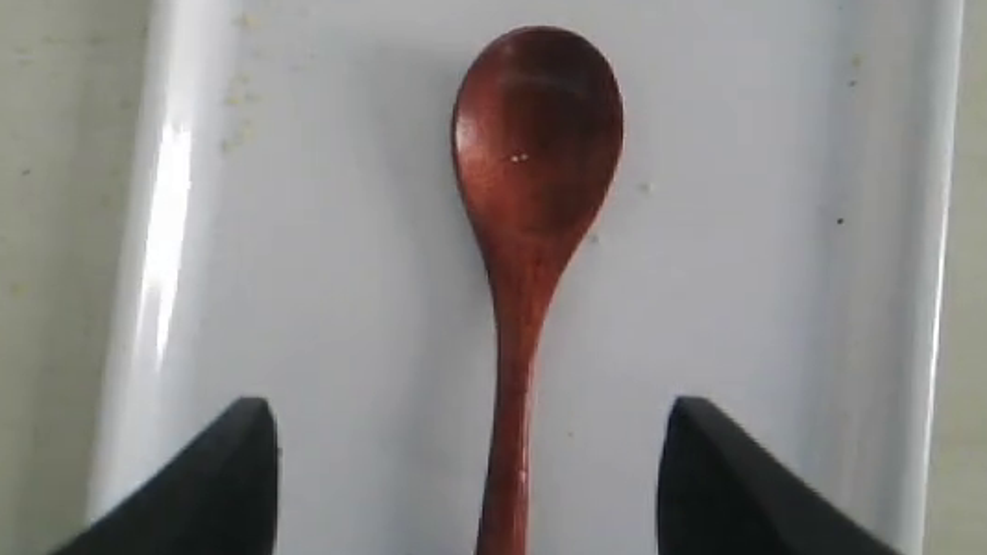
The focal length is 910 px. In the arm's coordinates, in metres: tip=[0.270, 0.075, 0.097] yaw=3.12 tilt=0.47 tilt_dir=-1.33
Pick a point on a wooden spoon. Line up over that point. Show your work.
Wooden spoon: at (535, 141)
Spot straight below the gripper: (519, 404)
Error right in the image ≈ 0.004 m
Error up in the image ≈ 0.063 m
Image right, in the arm's axes = (cos(yaw), sin(yaw)) = (cos(3.12), sin(3.12)) = (-1.000, 0.022)
Image up, in the arm's axes = (-sin(yaw), cos(yaw)) = (-0.022, -1.000)
Move = error right * image right + error up * image up = 0.004 * (-1.000, 0.022) + 0.063 * (-0.022, -1.000) = (-0.005, -0.063) m
New position = tip + move = (0.270, 0.075) + (-0.005, -0.063) = (0.265, 0.012) m
Length of the move = sqrt((-0.005)^2 + (-0.063)^2) = 0.063 m
Lined up already (within 0.02 m)? 0.063 >= 0.02, so no
